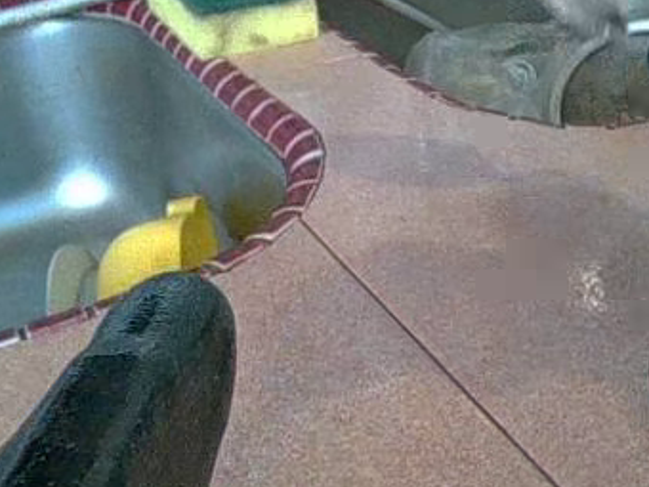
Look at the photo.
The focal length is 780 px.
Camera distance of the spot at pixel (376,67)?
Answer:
385 millimeters
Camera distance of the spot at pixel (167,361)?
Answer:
83 millimeters
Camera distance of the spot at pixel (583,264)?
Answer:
246 millimeters
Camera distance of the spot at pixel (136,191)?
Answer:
530 millimeters
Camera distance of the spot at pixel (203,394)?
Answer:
92 millimeters
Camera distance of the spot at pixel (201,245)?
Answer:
374 millimeters
